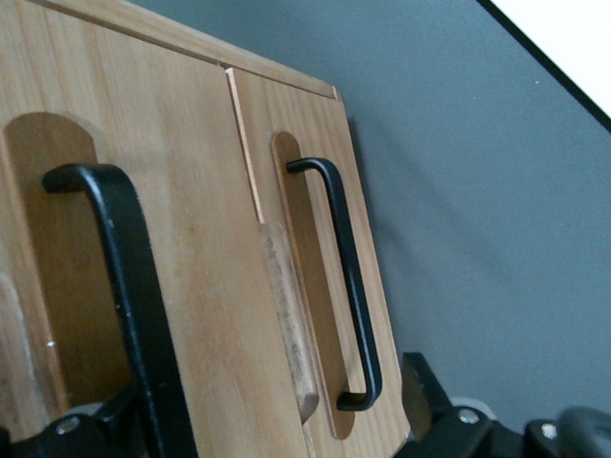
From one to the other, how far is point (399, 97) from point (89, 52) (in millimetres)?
257

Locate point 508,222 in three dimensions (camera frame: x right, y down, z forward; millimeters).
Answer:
(166, -6, 312)

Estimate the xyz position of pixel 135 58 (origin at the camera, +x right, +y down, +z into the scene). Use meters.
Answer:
(-0.077, -0.077, 0.173)

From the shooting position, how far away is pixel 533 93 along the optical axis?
0.951ft

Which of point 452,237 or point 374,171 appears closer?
point 452,237

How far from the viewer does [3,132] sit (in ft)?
0.407

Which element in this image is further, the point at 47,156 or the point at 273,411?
the point at 273,411

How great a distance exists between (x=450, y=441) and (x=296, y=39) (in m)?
0.385

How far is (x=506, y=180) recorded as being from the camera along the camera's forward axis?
0.308 meters

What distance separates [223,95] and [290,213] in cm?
7.9

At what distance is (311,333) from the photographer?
24.2cm

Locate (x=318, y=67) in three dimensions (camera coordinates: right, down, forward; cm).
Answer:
(1.3, -15.9, 37.6)

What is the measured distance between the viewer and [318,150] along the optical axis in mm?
296

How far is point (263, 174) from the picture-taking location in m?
0.233

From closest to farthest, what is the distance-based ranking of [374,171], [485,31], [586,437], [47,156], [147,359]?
[586,437] → [147,359] → [47,156] → [485,31] → [374,171]

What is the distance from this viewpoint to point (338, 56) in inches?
14.33

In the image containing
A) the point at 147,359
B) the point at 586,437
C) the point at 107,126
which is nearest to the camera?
the point at 586,437

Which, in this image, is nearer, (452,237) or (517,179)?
(517,179)

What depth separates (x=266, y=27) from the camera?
0.399 metres

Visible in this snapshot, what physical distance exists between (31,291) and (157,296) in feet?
0.136

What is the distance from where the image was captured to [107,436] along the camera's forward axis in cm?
9.5

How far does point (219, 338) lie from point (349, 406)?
11.5 cm

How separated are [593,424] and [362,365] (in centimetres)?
16.6
